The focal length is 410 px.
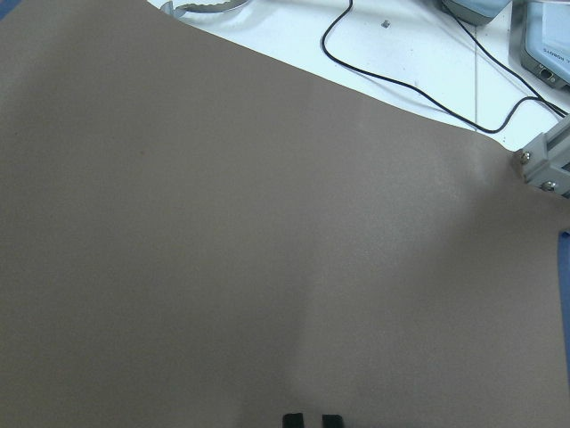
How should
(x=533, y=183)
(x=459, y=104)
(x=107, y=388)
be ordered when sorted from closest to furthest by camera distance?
(x=107, y=388)
(x=533, y=183)
(x=459, y=104)

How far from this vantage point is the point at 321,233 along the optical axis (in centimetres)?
24.3

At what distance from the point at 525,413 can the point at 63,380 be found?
232 mm

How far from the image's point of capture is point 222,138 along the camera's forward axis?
0.26 meters

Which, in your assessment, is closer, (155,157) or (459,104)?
(155,157)

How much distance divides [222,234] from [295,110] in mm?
109

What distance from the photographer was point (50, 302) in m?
0.19

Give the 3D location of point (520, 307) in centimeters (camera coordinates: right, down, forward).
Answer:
(14.5, 5.6, 25.5)

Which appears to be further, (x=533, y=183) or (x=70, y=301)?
(x=533, y=183)

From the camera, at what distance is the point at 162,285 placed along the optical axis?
8.07 inches

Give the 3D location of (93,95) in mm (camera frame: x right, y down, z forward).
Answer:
(-114, -72, 246)

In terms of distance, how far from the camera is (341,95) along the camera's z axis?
0.30 metres

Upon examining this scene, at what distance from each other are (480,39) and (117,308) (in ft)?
1.99

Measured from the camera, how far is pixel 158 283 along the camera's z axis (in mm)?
205

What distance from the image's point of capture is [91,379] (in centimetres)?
17.8

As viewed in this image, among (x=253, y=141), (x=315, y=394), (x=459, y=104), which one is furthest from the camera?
(x=459, y=104)

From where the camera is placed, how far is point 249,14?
48.1 centimetres

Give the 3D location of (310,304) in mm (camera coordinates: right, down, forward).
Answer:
(13, 47, 220)

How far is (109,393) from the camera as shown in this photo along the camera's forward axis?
0.18 m

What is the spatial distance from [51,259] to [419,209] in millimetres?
214

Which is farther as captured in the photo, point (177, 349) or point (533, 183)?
point (533, 183)

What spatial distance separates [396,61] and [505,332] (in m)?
0.37

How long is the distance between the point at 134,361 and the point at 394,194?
181mm
